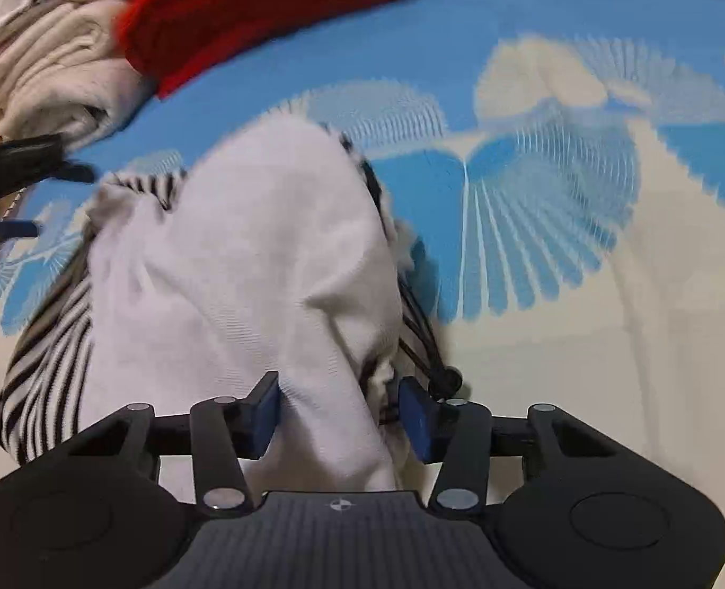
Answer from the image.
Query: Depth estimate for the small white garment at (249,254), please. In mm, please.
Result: Around 144 mm.
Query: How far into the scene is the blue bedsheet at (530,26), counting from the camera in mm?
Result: Around 378 mm.
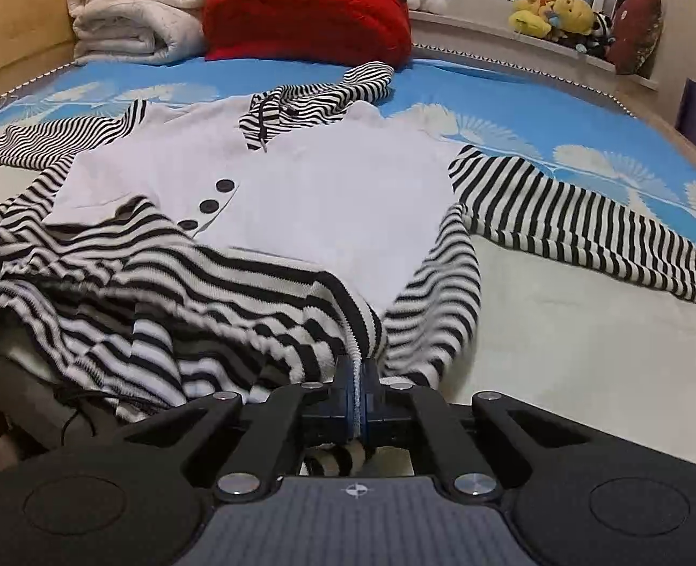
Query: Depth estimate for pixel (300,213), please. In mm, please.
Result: Around 394 mm.
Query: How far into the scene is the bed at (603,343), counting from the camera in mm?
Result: Around 300 mm.
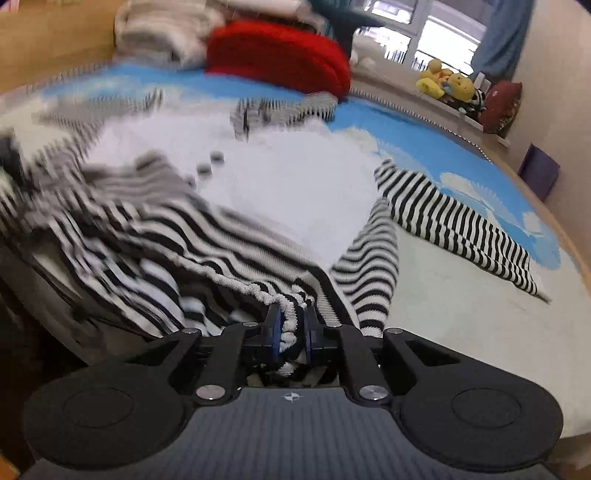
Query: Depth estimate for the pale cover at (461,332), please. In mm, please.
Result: Around 274 mm.
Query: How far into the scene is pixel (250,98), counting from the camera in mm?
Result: Around 747 mm.
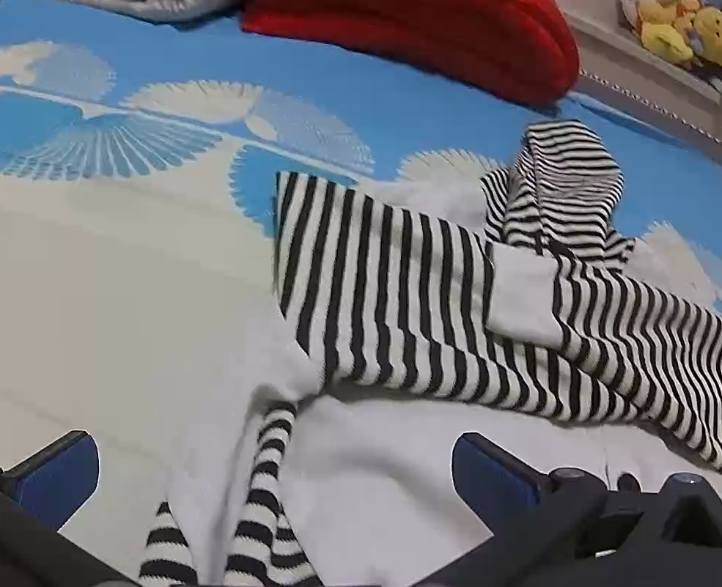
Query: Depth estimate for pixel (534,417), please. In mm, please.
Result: Around 341 mm.
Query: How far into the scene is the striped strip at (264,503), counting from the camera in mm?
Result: Around 242 mm.
